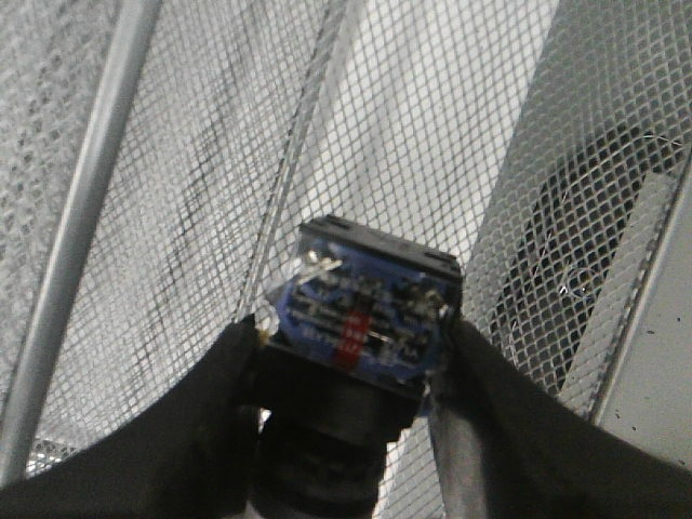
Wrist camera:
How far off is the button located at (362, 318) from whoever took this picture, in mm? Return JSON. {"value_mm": 101}
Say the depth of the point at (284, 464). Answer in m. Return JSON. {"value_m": 0.103}
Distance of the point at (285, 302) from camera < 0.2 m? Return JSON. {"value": true}
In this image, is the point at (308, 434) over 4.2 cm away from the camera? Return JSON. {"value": true}
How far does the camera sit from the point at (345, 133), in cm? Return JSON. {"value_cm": 25.6}
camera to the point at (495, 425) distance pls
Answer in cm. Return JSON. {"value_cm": 7.7}
